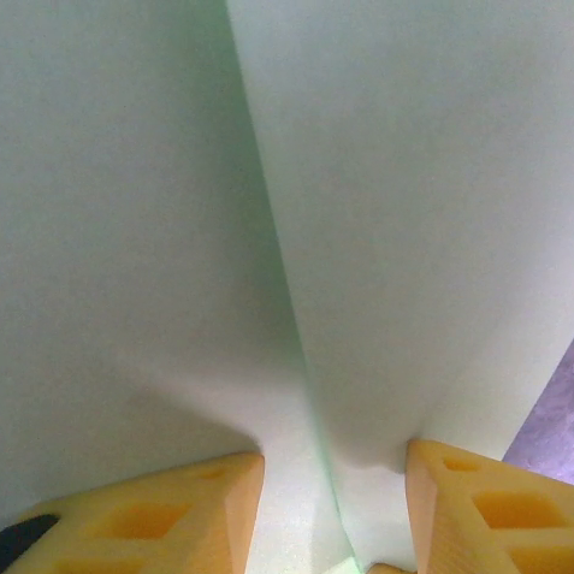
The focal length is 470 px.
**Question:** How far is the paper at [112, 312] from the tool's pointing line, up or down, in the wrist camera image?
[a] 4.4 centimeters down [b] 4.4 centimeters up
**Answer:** b

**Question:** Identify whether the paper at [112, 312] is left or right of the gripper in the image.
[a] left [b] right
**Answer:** a

